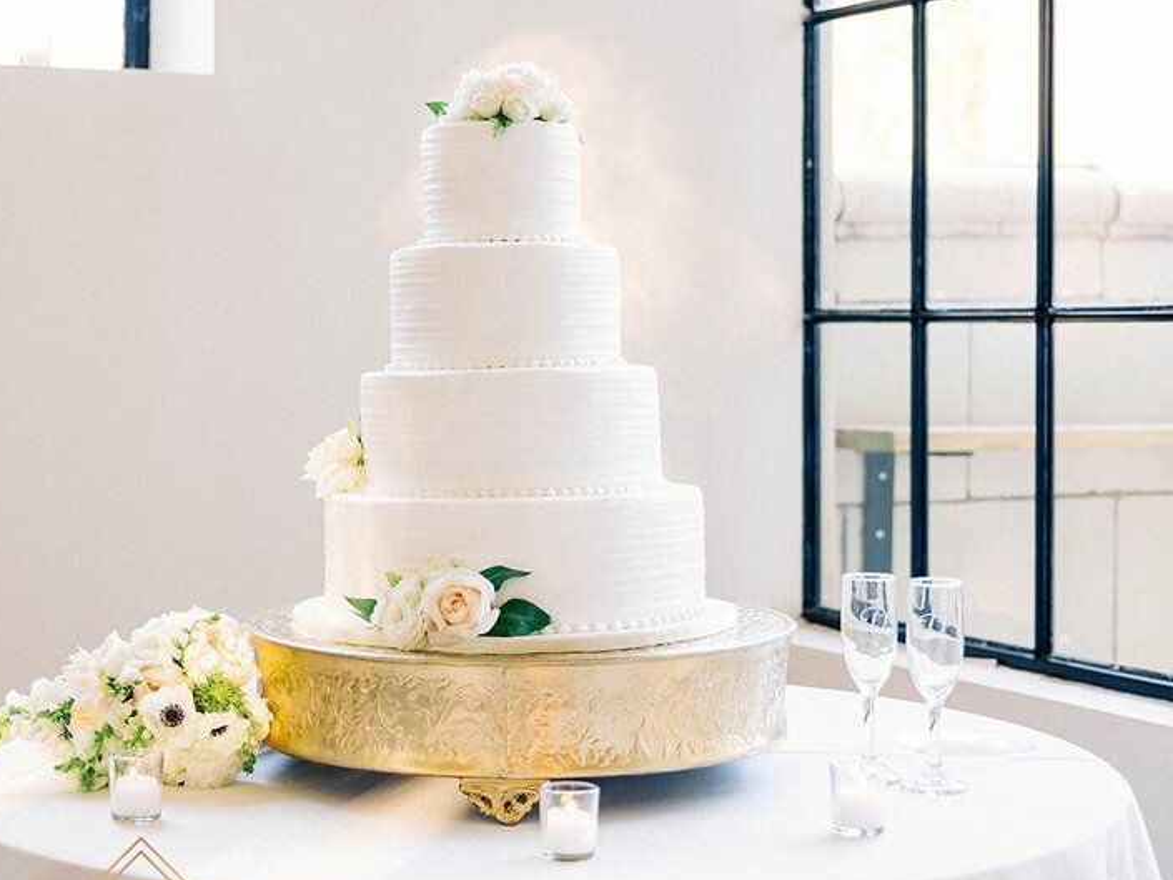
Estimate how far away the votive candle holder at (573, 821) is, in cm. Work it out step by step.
Opposite edges: (569, 781), (569, 862)
Physical size ≈ 7.9 cm
Size in the image = 862 - 781 = 81 px
Focal length ≈ 1880 px
Depth = focal length * physical size / size in the image = 1880 * 7.9 / 81 = 183.4 cm
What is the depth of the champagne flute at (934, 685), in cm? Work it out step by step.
Opposite edges: (935, 578), (934, 793)
Physical size ≈ 24.6 cm
Size in the image = sqrt((935 - 934)^2 + (793 - 578)^2) = 215 px
Depth = focal length * physical size / size in the image = 1880 * 24.6 / 215 = 215.1 cm
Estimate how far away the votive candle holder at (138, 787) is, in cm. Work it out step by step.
Opposite edges: (135, 751), (135, 824)
Physical size ≈ 7.6 cm
Size in the image = 824 - 751 = 73 px
Depth = focal length * physical size / size in the image = 1880 * 7.6 / 73 = 195.7 cm
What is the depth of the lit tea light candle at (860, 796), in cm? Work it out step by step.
Opposite edges: (854, 762), (854, 840)
Physical size ≈ 7.9 cm
Size in the image = 840 - 762 = 78 px
Depth = focal length * physical size / size in the image = 1880 * 7.9 / 78 = 190.4 cm
